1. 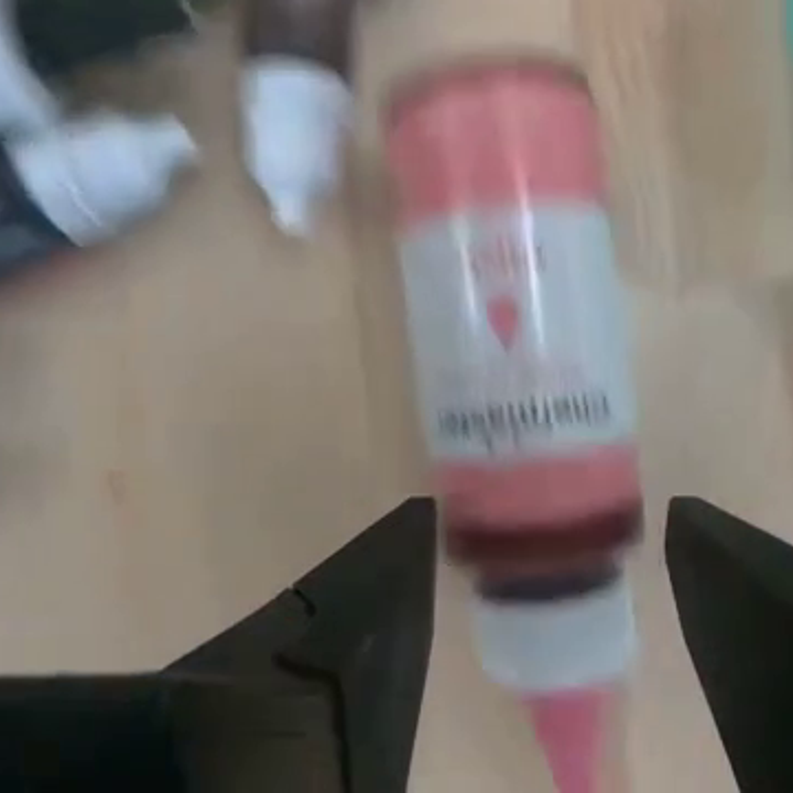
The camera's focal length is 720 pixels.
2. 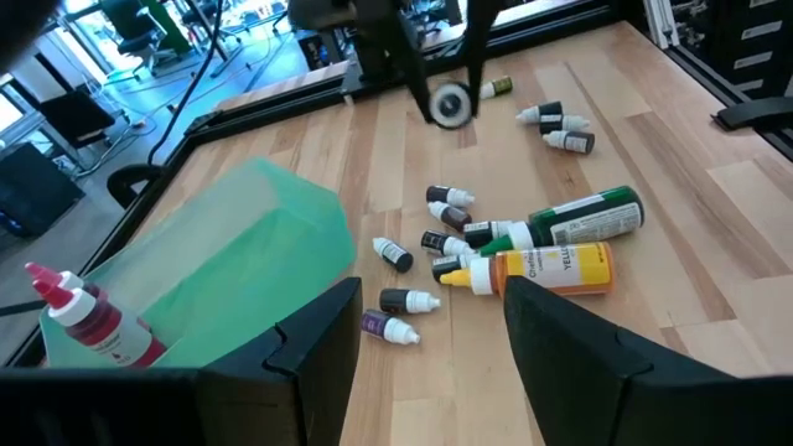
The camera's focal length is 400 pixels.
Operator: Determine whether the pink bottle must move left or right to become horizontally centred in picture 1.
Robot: left
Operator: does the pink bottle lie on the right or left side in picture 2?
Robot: left
